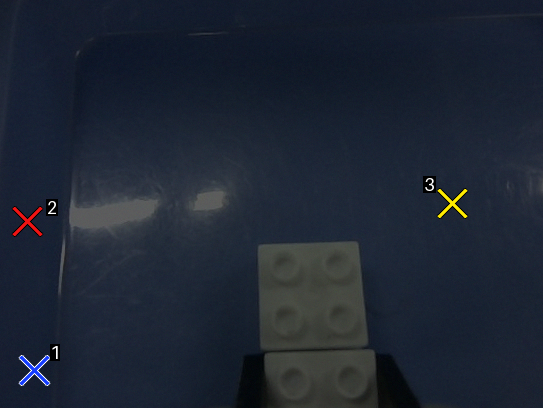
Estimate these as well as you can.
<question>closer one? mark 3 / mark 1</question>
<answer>That would be mark 1.</answer>
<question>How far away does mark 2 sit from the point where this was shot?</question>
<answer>About 6.6 inches.</answer>
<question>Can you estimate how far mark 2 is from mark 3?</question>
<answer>Around 5.9 inches.</answer>
